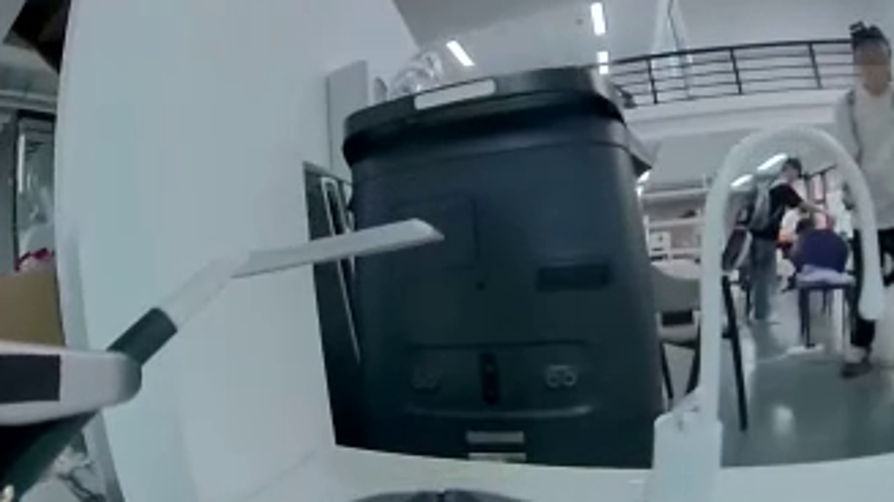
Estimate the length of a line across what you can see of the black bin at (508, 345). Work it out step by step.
True span: about 49.5 cm
Edge pixels: (358, 283), (647, 264)
Span in the image = sqrt((647 - 358)^2 + (283 - 264)^2) = 290 px
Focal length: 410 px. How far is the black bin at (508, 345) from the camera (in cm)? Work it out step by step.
Distance = focal length * true span / span in the image = 410 * 49.5 / 290 = 70.0 cm
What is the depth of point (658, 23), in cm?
468.3
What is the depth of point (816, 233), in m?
2.418
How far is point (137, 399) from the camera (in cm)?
39.3
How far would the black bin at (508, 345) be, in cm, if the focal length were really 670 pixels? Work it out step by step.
Distance = focal length * true span / span in the image = 670 * 49.5 / 290 = 114.4 cm
